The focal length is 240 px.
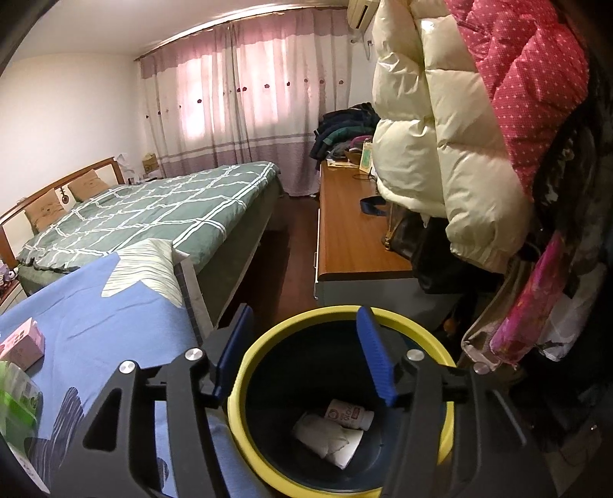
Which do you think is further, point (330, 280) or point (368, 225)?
point (368, 225)

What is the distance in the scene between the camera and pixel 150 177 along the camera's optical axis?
2.741 meters

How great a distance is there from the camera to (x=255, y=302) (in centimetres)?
143.9

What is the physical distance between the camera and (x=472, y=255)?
205 millimetres

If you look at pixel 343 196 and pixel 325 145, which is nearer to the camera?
pixel 343 196

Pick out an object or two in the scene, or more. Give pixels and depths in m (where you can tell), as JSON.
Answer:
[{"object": "small white bottle", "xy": [349, 414]}, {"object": "crumpled white paper", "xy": [330, 441]}, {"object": "blue-covered table", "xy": [115, 314], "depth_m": 0.211}, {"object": "dark bin", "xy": [345, 387], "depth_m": 0.301}]

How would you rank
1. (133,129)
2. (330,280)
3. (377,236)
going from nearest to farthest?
(330,280) < (377,236) < (133,129)

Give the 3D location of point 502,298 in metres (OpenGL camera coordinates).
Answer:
(0.239, -0.057, -0.203)

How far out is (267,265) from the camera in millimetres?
1784

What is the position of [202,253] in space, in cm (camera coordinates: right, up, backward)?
(-35.0, -0.6, -75.8)

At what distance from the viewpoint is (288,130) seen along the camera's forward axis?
2.502 meters

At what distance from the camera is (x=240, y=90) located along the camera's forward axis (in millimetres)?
2276

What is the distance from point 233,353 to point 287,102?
9.418 ft

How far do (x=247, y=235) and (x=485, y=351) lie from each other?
1188 millimetres

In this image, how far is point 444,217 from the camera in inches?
10.00

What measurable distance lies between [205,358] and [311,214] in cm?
247.5

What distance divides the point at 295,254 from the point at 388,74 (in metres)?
1.694

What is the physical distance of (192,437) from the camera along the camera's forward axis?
0.133ft
